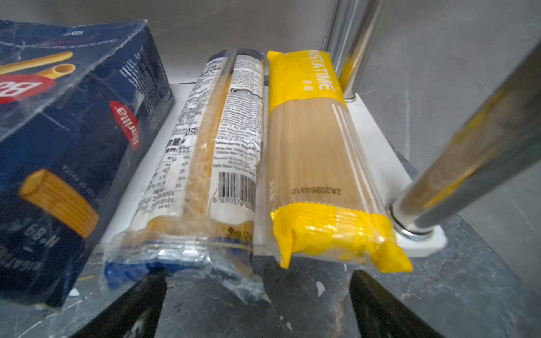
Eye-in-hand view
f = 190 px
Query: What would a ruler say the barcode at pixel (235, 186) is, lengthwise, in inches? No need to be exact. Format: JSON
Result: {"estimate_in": 1}
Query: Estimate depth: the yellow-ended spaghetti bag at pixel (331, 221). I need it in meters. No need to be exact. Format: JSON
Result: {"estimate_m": 0.09}
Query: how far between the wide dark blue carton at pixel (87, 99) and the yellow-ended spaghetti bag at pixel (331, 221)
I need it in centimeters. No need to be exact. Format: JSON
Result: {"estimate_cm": 15}
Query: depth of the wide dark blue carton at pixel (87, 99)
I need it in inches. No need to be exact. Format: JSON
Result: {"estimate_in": 4}
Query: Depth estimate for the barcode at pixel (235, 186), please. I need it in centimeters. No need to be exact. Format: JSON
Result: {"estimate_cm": 11}
